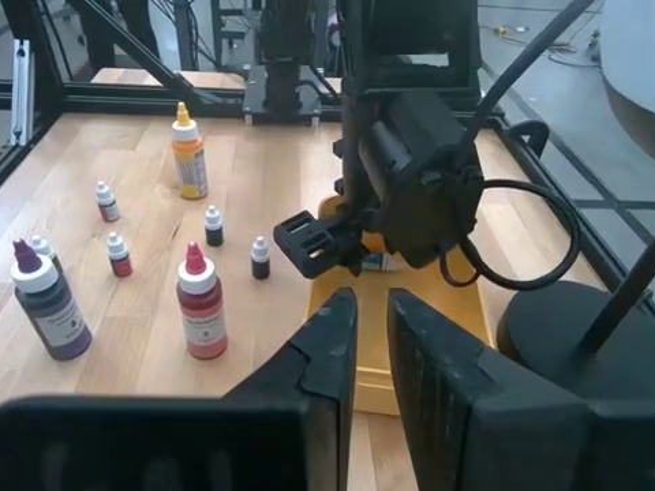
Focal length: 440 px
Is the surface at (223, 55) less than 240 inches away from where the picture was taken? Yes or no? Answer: Yes
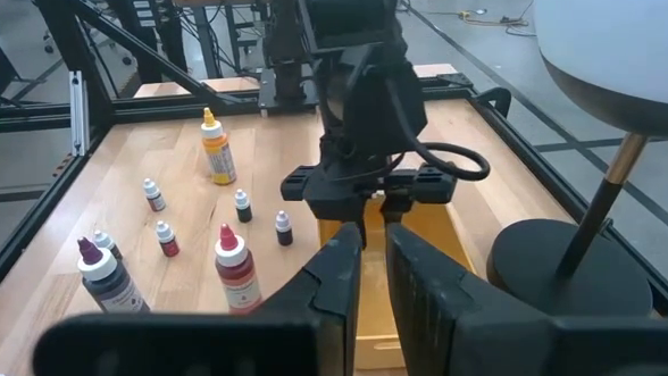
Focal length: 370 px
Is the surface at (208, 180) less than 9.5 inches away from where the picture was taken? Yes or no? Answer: No
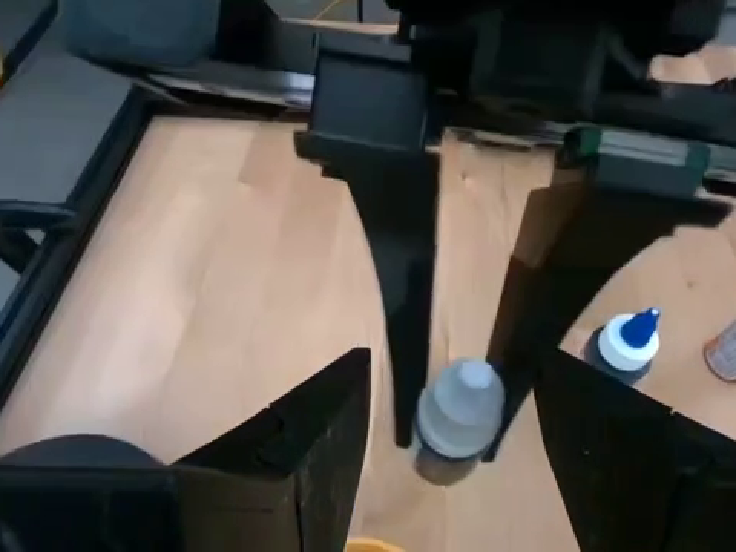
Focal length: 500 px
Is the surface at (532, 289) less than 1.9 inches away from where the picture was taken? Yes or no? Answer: No
